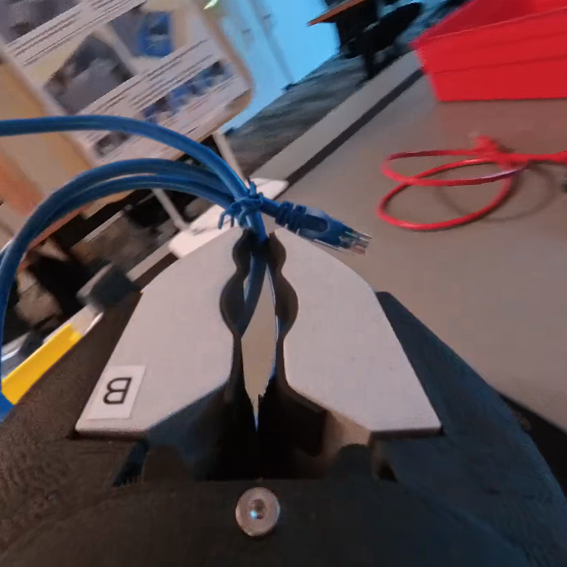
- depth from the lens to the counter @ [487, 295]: 29 centimeters
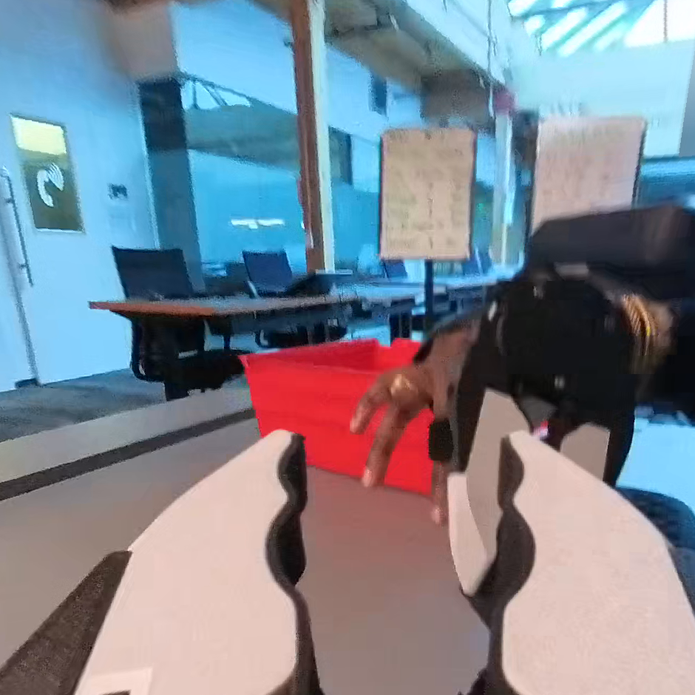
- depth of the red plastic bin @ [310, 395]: 56 centimeters
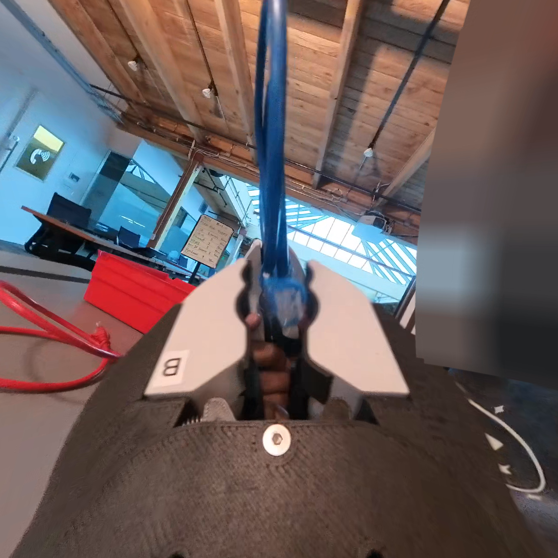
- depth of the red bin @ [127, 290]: 44 centimeters
